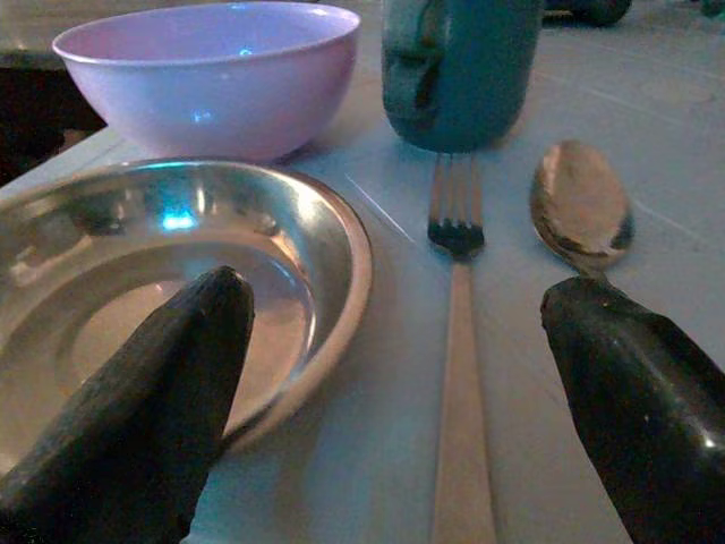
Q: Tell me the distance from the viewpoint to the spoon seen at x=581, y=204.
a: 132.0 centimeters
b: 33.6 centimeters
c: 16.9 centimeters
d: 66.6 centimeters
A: c
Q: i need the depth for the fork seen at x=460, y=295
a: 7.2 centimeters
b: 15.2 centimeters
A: b
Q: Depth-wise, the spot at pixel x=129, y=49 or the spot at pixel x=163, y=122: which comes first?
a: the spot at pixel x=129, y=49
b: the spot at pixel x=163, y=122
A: b
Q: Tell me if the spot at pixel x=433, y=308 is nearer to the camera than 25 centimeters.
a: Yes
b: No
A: a
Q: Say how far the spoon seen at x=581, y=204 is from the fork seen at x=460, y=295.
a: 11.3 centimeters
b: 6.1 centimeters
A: b
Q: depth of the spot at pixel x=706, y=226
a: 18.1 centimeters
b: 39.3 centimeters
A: a
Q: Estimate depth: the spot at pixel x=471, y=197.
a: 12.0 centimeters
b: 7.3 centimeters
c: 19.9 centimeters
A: c
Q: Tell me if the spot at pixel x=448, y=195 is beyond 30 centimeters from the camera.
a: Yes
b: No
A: b
